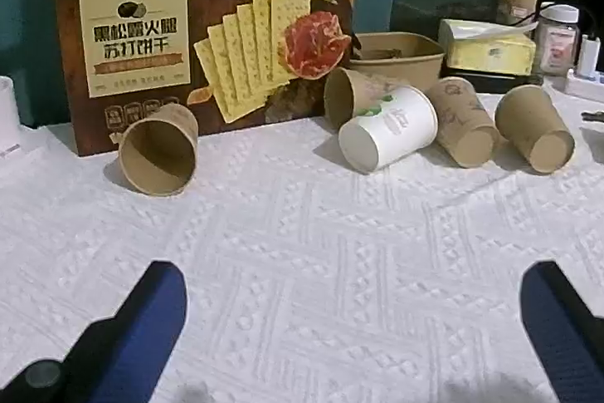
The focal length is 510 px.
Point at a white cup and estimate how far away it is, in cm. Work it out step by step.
Pixel: (400, 124)
Edges: (348, 162), (430, 102)
Apparent size = √((430 - 348)² + (162 - 102)²) = 102 px
True size ≈ 10.3 cm
Depth = focal length × true size / apparent size = 510 × 10.3 / 102 = 51.5 cm
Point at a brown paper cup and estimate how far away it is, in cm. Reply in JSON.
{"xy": [529, 120], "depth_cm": 51.9}
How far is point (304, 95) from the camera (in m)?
0.61
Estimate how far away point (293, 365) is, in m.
0.29
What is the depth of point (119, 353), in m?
0.08
